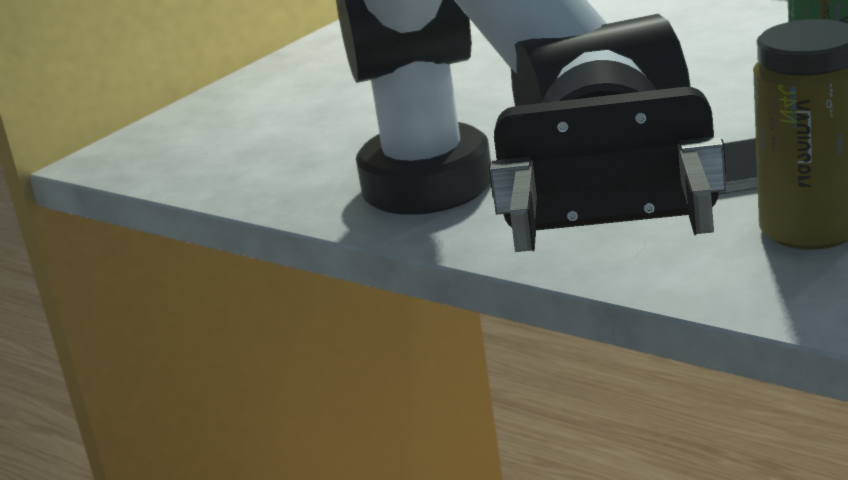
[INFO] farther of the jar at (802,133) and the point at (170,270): The point at (170,270)
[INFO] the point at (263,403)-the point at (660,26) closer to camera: The point at (660,26)
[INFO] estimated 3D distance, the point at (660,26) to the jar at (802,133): 13.4 centimetres
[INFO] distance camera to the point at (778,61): 82.4 centimetres
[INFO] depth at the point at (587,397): 217.8 centimetres
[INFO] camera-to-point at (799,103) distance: 82.5 centimetres
